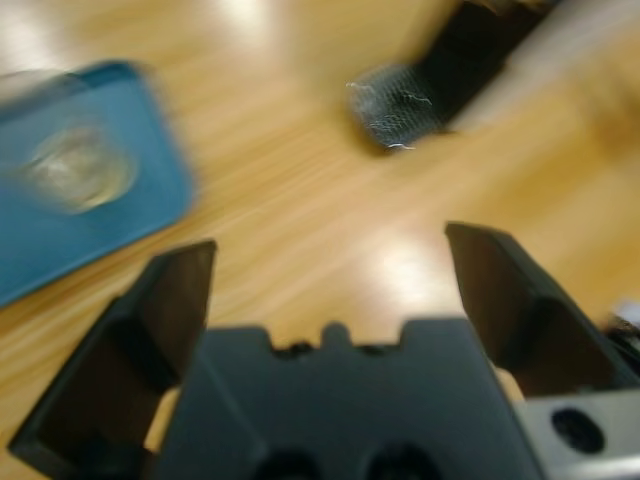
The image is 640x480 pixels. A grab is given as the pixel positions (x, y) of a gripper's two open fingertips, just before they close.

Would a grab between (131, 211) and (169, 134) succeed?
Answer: No

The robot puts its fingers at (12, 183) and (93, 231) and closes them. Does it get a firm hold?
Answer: No

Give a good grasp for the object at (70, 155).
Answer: [[60, 211], [104, 132]]

